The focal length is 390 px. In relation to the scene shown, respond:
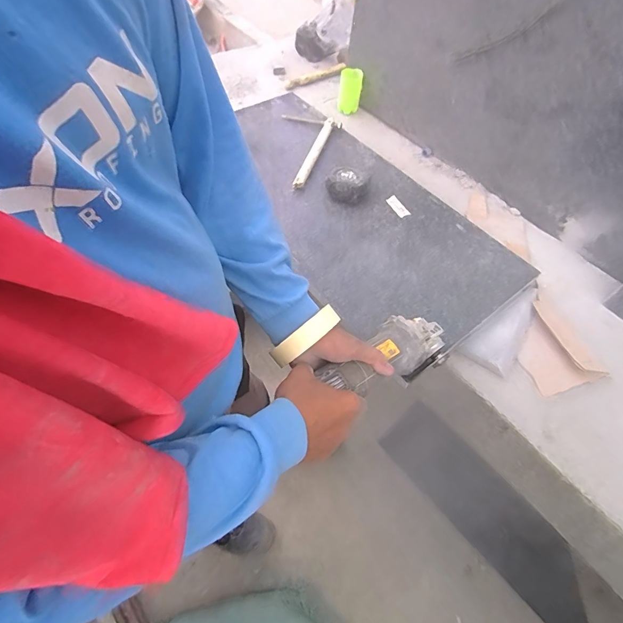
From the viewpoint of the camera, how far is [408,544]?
114.7 centimetres

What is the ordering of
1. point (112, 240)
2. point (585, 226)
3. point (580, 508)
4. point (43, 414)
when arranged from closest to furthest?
point (43, 414) → point (112, 240) → point (580, 508) → point (585, 226)

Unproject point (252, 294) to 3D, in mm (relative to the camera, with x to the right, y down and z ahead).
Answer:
(-64, -19, 420)

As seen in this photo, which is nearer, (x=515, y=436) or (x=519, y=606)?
(x=515, y=436)

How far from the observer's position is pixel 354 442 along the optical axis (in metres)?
1.288

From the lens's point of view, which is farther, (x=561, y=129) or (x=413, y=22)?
(x=413, y=22)

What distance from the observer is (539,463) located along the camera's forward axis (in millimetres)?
575

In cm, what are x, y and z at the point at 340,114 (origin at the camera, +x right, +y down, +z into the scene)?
(8.0, -54.4, 106.4)

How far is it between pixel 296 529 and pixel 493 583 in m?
0.574

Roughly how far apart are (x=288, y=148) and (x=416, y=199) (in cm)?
31.2

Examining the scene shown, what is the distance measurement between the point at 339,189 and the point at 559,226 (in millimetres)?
463

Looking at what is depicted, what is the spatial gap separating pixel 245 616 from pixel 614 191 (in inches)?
48.12

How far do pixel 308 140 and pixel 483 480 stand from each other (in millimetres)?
1194

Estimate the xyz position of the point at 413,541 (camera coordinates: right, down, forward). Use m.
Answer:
(0.302, 0.681, 1.150)

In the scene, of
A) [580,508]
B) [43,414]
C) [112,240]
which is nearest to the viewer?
[43,414]

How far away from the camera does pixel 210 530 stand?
32.7cm

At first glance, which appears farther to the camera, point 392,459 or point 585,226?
point 392,459

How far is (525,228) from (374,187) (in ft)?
1.107

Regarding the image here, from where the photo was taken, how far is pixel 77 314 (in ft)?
0.593

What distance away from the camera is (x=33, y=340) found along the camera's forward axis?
15.2 cm

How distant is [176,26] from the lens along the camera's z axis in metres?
0.273

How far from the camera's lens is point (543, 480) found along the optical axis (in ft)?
1.919

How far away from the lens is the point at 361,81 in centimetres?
101.1
